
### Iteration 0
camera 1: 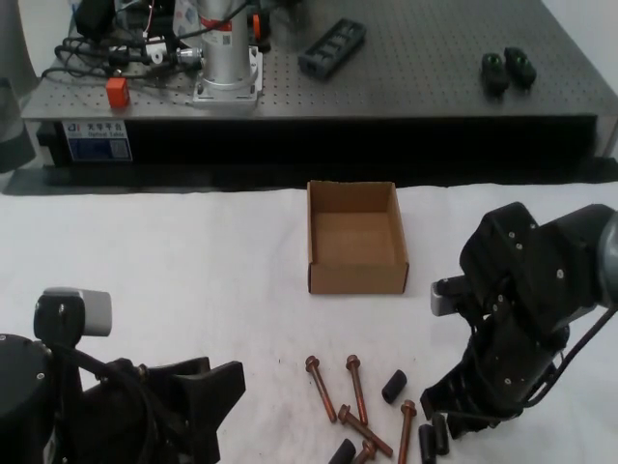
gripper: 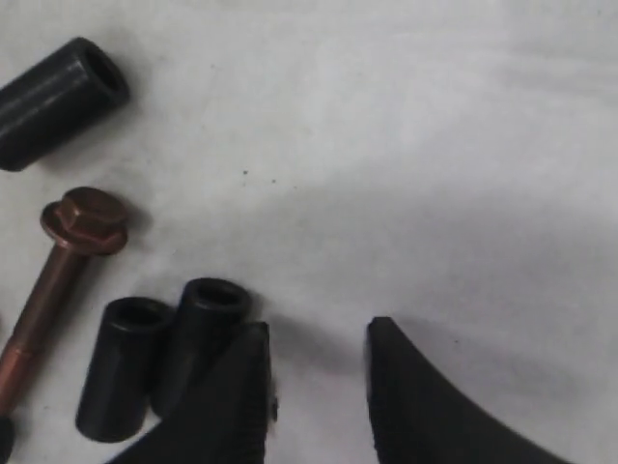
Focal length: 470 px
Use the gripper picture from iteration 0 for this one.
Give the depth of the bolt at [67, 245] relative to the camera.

around 11.1 cm


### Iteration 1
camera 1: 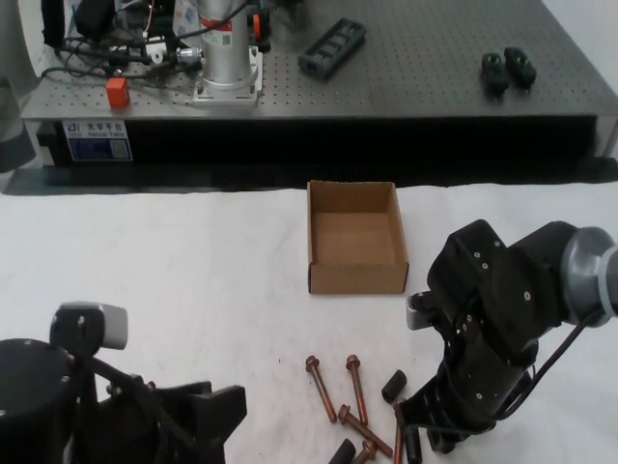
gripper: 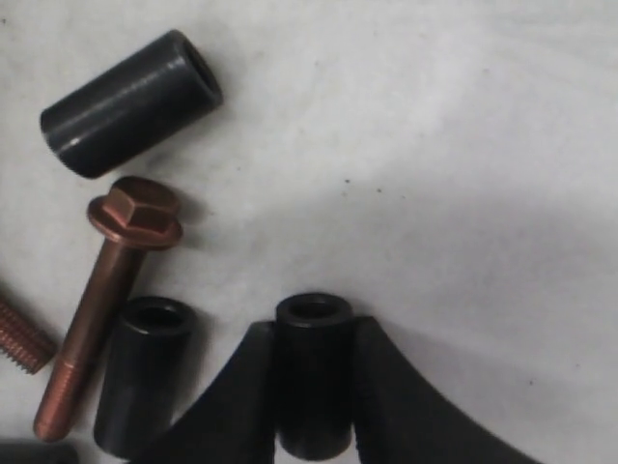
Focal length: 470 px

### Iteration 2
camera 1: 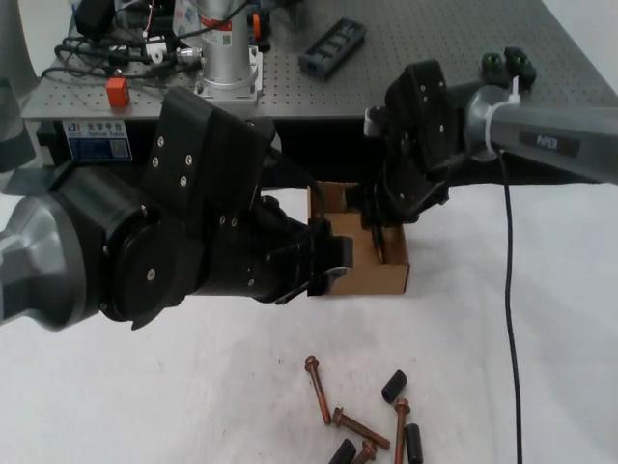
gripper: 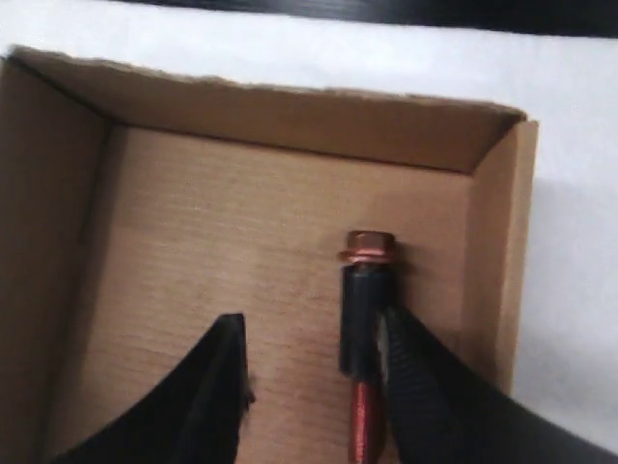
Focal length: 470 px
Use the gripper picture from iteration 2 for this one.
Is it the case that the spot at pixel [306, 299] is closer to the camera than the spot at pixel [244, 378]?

no

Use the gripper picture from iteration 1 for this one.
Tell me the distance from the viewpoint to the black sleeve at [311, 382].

around 10.1 cm

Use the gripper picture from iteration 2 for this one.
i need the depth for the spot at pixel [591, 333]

around 14.8 cm

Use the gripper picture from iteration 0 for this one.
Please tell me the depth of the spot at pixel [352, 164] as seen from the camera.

around 11.4 cm

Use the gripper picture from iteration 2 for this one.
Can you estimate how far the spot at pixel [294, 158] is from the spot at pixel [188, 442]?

around 11.8 cm

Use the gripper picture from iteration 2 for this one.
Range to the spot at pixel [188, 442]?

around 7.1 cm

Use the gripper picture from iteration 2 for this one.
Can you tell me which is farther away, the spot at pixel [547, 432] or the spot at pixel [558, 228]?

the spot at pixel [558, 228]

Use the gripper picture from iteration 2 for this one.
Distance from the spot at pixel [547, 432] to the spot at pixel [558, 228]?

around 10.1 cm

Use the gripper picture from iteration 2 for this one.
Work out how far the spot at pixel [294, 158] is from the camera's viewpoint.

around 17.5 cm

